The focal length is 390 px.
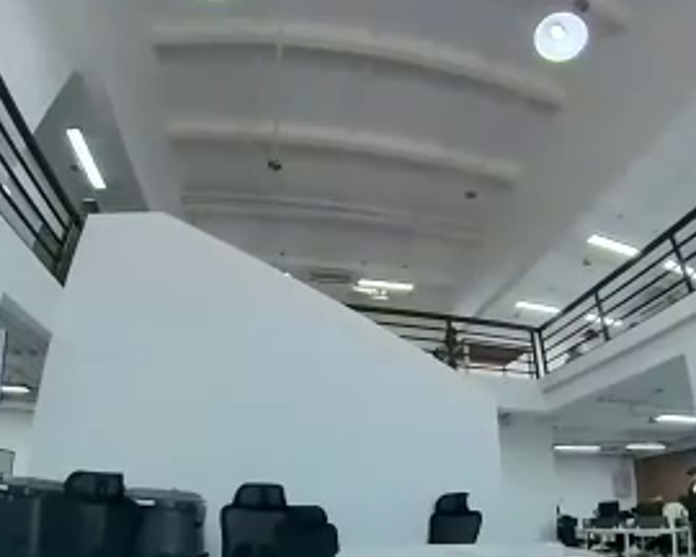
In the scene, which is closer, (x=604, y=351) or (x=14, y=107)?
(x=14, y=107)

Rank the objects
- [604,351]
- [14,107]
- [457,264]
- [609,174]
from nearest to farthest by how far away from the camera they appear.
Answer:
[14,107], [604,351], [609,174], [457,264]

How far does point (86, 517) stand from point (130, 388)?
4.347 feet

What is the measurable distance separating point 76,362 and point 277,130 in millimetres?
4393

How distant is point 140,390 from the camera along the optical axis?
283.5 cm

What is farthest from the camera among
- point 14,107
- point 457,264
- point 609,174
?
point 457,264

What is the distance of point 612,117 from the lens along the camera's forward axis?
16.145 feet

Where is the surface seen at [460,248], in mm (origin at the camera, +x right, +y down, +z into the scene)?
(2321, -670, 8257)

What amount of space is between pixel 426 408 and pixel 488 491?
0.942 meters

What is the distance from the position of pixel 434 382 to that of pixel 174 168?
17.723 ft

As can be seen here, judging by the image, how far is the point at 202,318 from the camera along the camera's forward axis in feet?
10.754

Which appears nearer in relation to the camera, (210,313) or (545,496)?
(210,313)

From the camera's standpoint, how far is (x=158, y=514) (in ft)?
5.697

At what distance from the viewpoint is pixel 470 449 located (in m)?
3.152

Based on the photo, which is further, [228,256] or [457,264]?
[457,264]

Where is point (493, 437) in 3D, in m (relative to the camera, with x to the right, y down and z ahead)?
(1.377, 1.402, 3.280)

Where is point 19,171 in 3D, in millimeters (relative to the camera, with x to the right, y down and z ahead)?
(-2729, -1101, 2838)

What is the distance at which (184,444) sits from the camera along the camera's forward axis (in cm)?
267.7

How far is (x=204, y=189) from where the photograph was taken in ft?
22.714

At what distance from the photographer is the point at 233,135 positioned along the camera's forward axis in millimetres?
6019

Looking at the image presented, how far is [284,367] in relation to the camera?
10.458 feet

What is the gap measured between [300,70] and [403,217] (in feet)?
10.488

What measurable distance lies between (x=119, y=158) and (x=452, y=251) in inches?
246.72
